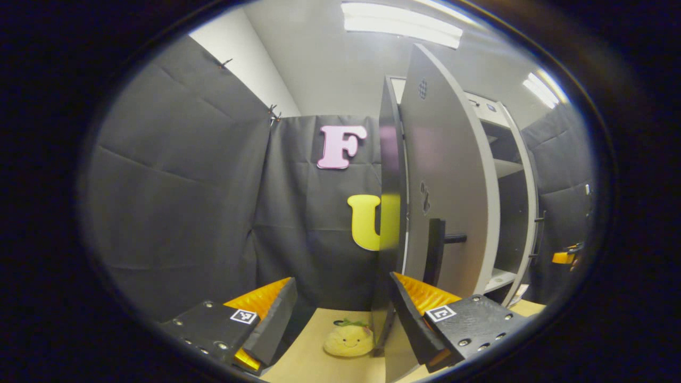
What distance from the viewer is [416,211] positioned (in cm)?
31.8

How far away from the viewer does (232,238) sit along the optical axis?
660mm

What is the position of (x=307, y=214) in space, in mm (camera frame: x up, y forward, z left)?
(-124, 896, 178)

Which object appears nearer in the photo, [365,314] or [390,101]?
[390,101]

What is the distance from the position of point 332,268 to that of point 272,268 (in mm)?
334

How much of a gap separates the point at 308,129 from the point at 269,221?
27.08 inches

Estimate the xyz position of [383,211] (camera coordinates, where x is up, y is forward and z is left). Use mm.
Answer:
(-75, 618, -161)

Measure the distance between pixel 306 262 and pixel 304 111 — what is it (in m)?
2.673

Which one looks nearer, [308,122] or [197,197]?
[197,197]

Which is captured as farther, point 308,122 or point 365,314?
point 308,122

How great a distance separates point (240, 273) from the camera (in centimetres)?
64.9

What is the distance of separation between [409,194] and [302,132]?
2.921 ft

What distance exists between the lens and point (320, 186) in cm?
93.0

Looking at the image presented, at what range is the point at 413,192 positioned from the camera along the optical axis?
34.4 centimetres

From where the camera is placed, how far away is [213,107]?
19.65 inches

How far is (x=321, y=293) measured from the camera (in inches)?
31.23

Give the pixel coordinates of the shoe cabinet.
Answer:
(511,175)

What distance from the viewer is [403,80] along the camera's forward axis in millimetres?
423
